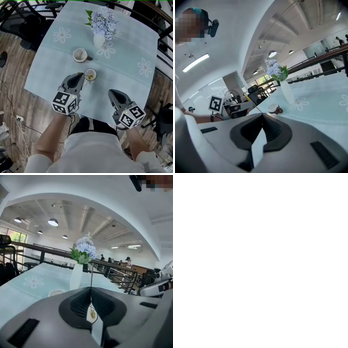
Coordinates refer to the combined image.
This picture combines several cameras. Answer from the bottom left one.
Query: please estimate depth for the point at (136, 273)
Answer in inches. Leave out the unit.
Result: 54.8
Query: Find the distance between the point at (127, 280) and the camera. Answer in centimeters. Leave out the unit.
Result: 175.9
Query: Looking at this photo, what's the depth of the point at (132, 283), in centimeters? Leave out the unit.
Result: 143.2
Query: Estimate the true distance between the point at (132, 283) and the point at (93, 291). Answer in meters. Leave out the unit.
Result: 2.133
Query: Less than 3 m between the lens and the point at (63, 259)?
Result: no
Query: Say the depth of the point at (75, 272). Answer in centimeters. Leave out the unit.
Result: 35.1
